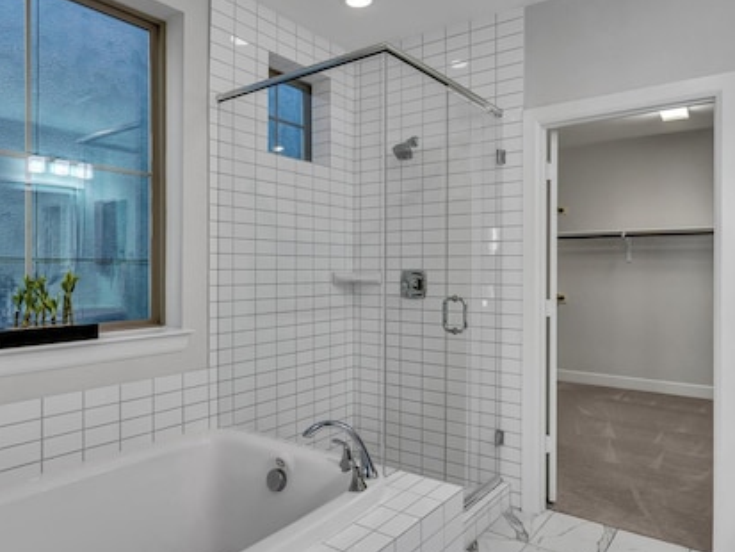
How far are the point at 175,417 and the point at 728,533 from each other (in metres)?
2.41

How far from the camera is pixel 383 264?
246 centimetres

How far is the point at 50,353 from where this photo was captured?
1.98 meters

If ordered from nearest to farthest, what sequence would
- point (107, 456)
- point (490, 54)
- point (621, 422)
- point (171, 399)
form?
1. point (107, 456)
2. point (171, 399)
3. point (490, 54)
4. point (621, 422)

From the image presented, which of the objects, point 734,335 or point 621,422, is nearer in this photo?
point 734,335

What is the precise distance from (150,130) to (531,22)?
1.94m

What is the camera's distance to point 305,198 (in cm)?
276

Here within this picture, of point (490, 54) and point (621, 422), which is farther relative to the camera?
point (621, 422)

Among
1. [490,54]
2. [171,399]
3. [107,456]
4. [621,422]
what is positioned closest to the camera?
[107,456]

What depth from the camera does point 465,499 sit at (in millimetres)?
2480

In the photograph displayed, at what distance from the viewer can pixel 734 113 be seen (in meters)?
2.32

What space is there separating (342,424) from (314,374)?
98 cm

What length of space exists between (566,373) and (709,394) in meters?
1.31

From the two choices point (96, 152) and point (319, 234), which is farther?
point (319, 234)

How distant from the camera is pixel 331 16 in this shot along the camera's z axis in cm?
302

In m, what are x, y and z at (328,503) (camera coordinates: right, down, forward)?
(-0.13, 0.74, 1.75)

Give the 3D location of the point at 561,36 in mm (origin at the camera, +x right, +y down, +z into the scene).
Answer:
(944, -1162, 2767)

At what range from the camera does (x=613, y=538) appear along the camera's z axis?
2.55 metres

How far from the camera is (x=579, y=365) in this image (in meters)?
5.91

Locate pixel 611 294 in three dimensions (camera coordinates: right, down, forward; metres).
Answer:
(2.50, 0.20, 5.70)

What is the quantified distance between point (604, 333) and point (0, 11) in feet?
18.2

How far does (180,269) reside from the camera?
2.46m

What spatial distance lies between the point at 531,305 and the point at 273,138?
1.54 metres
